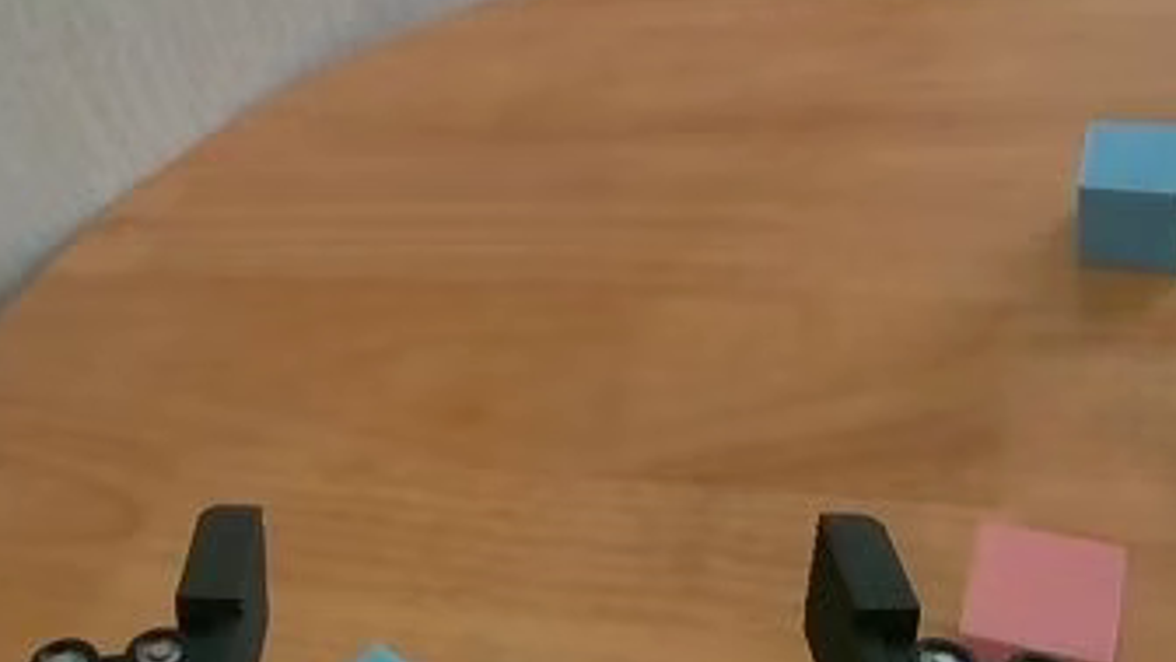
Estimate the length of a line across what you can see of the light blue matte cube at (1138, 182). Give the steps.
Actual span ≈ 4.1 cm
Edges: (1130, 267), (1144, 124)
Span in pixels = √((1144 - 1130)² + (267 - 124)²) = 144 px
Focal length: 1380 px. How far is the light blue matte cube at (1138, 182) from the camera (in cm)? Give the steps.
Depth = focal length × actual span / span in pixels = 1380 × 4.1 / 144 = 39.3 cm
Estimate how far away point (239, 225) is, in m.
0.52
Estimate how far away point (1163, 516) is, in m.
0.33
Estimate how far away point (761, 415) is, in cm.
38.6
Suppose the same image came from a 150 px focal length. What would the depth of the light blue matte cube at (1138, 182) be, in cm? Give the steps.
Depth = focal length × actual span / span in pixels = 150 × 4.1 / 144 = 4.3 cm
